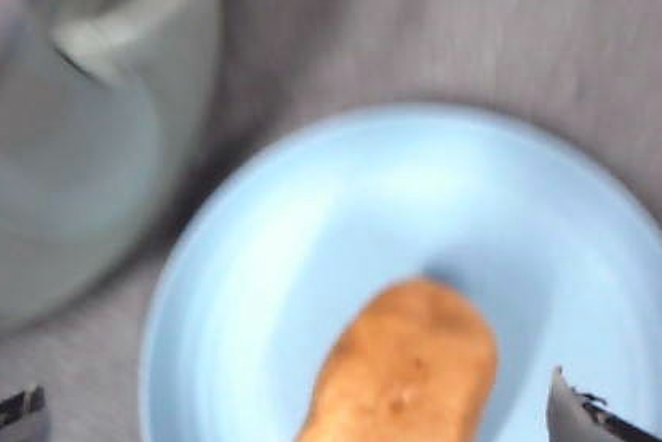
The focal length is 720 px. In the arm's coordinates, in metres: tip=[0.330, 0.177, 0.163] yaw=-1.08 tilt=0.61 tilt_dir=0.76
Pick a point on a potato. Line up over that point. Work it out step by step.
Potato: pixel (395, 415)
Where the gripper would land: (357, 414)
Gap right in the picture ~ 0.012 m
Gap up in the picture ~ 0.001 m
Picture right, in the arm's axes = (cos(yaw), sin(yaw)) = (cos(-1.08), sin(-1.08)) = (0.471, -0.882)
Picture up, in the arm's axes = (-sin(yaw), cos(yaw)) = (0.882, 0.471)
Move = gap right * picture right + gap up * picture up = 0.012 * (0.471, -0.882) + 0.001 * (0.882, 0.471) = (0.007, -0.010) m
New position = tip + move = (0.330, 0.177) + (0.007, -0.010) = (0.337, 0.167) m
Length of the move = sqrt(0.007**2 + (-0.010)**2) = 0.012 m
Already lined up (within 0.02 m)? 0.012 < 0.02, so yes
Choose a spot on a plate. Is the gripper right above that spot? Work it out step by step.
Plate: pixel (261, 287)
Where the gripper would land: (357, 414)
Gap right in the picture ~ -0.043 m
Gap up in the picture ~ 0.050 m
Picture right, in the arm's axes = (cos(yaw), sin(yaw)) = (cos(-1.08), sin(-1.08)) = (0.471, -0.882)
Picture up, in the arm's axes = (-sin(yaw), cos(yaw)) = (0.882, 0.471)
Move = gap right * picture right + gap up * picture up = -0.043 * (0.471, -0.882) + 0.050 * (0.882, 0.471) = (0.024, 0.061) m
New position = tip + move = (0.330, 0.177) + (0.024, 0.061) = (0.354, 0.238) m
Length of the move = sqrt(0.024**2 + 0.061**2) = 0.066 m
Lined up (within 0.02 m)? 0.066 >= 0.02, so no
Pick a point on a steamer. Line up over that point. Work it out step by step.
Steamer: pixel (101, 125)
Where the gripper would land: (357, 414)
Gap right in the picture ~ -0.077 m
Gap up in the picture ~ 0.088 m
Picture right, in the arm's axes = (cos(yaw), sin(yaw)) = (cos(-1.08), sin(-1.08)) = (0.471, -0.882)
Picture up, in the arm's axes = (-sin(yaw), cos(yaw)) = (0.882, 0.471)
Move = gap right * picture right + gap up * picture up = -0.077 * (0.471, -0.882) + 0.088 * (0.882, 0.471) = (0.041, 0.109) m
New position = tip + move = (0.330, 0.177) + (0.041, 0.109) = (0.371, 0.286) m
Length of the move = sqrt(0.041**2 + 0.109**2) = 0.116 m
Already lined up (within 0.02 m)? 0.116 >= 0.02, so no
